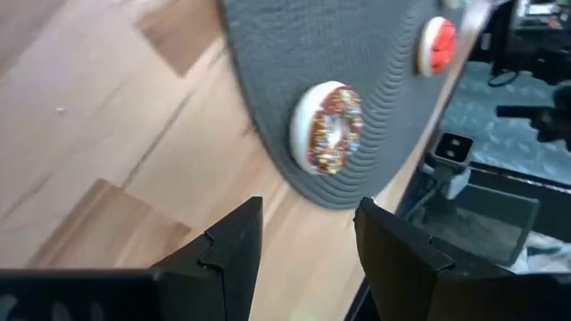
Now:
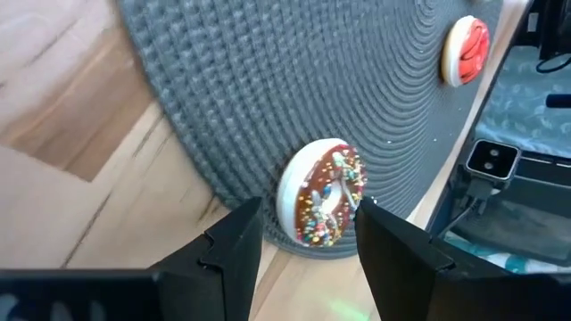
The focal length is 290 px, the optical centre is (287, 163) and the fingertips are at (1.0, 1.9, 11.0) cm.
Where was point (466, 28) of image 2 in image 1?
[438, 25]
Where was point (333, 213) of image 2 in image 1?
[335, 146]
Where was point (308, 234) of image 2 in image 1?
[317, 154]
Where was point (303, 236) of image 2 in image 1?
[313, 156]
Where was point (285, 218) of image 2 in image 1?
[299, 140]
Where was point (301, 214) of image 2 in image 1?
[314, 134]
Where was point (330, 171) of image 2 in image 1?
[338, 103]
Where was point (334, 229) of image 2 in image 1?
[336, 158]
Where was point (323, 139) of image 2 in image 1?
[331, 81]
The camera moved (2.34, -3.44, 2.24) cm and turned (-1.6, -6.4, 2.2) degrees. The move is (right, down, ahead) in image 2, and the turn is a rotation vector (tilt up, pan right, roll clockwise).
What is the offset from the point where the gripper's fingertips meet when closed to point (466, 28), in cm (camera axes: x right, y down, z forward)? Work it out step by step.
In image 1: (438, 25)
Lens distortion: small
Without the rotation = (438, 25) rotated by (1.6, 6.4, -2.2) degrees = (478, -2)
Shift in y = -2 - 28 = -30 px
Pixels from centre = -2 - 163 = -165 px
Depth = (focal length × move down - pixels from centre × move ahead) / shift = (290 × (-3.44) - (-165) × 2.24) / (-30) = (-997.6 - (-369.6)) / (-30) = -628 / (-30) = 20.9 cm
Right of the camera ≈ 13.1 cm
Down from the camera ≈ -9.9 cm
Offset = (right, down, depth) - fingertips = (13.1, -9.9, 20.9) - (1.0, 1.9, 11.0) = (12.1, -11.8, 9.9) cm
Between the fingers? no
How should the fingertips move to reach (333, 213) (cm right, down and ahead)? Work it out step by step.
In image 1: (335, 146)
Lens distortion: small
Without the rotation = (335, 146) rotated by (1.6, 6.4, -2.2) degrees = (368, 135)
Shift in y = 135 - 213 = -78 px
Pixels from centre = 135 - 163 = -28 px
Depth = (focal length × move down - pixels from centre × move ahead) / shift = (290 × (-3.44) - (-28) × 2.24) / (-78) = (-997.6 - (-62.72)) / (-78) = -934.88 / (-78) = 12.0 cm
Right of the camera = (x - centre x) × depth / focal length = (333 - 287) × 12.0 / 290 = 1.9 cm
Down from the camera = (y - centre y) × depth / focal length = (213 - 163) × 12.0 / 290 = 2.1 cm
Offset = (right, down, depth) - fingertips = (1.9, 2.1, 12.0) - (1.0, 1.9, 11.0) = (0.9, 0.2, 1.0) cm
Between the fingers? maybe
